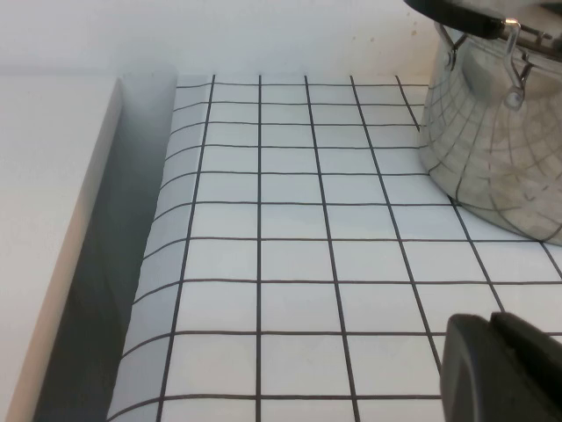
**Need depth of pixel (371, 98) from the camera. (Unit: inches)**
roughly 20.6 inches

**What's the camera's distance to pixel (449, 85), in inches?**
roughly 14.7 inches

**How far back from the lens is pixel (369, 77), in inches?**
roughly 22.0 inches

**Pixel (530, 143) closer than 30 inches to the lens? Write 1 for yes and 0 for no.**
1

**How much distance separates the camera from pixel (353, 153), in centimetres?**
roughly 44.5 centimetres

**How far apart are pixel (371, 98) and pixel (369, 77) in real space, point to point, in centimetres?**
roughly 4.5 centimetres

